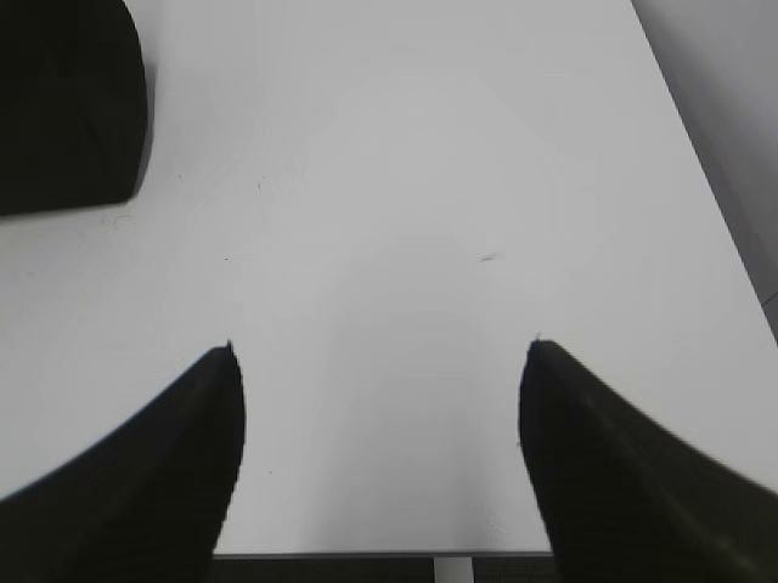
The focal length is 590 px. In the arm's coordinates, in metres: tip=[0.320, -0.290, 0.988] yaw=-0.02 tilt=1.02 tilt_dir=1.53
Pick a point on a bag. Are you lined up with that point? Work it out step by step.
Bag: at (67, 109)
Spot straight below the gripper: (366, 559)
Error right in the image ~ -0.175 m
Error up in the image ~ 0.227 m
Image right, in the arm's axes = (cos(yaw), sin(yaw)) = (cos(-0.02), sin(-0.02)) = (1.000, -0.020)
Image up, in the arm's axes = (-sin(yaw), cos(yaw)) = (0.020, 1.000)
Move = error right * image right + error up * image up = -0.175 * (1.000, -0.020) + 0.227 * (0.020, 1.000) = (-0.170, 0.231) m
Target = tip + move = (0.320, -0.290) + (-0.170, 0.231) = (0.150, -0.059) m
Distance to move = sqrt((-0.170)**2 + 0.231**2) = 0.287 m
Lined up (within 0.02 m)? 0.287 >= 0.02, so no
